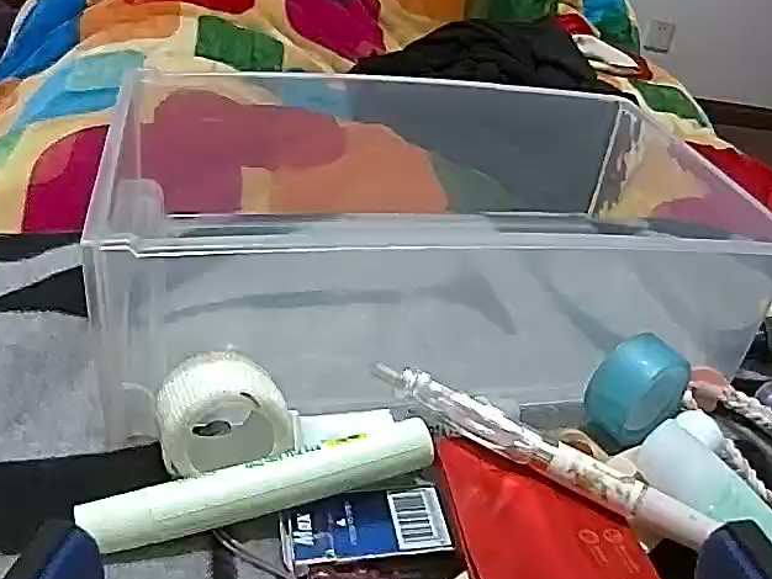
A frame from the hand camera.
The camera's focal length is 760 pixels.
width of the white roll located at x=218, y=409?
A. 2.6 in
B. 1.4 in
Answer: B. 1.4 in
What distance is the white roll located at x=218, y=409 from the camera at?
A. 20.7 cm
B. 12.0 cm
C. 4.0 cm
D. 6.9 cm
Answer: A. 20.7 cm
